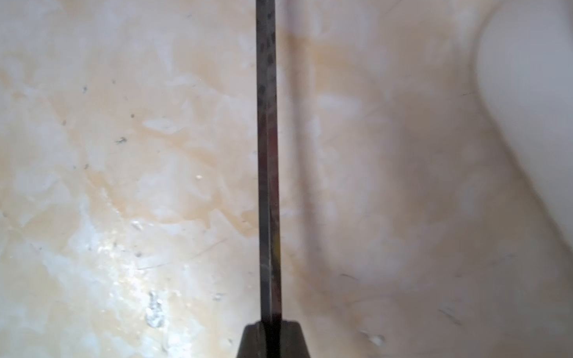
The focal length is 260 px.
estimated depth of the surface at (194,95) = 14 centimeters.
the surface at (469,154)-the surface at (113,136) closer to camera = The surface at (113,136).
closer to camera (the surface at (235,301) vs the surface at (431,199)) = The surface at (235,301).
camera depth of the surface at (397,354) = 14 centimeters.
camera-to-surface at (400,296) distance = 14 centimeters.
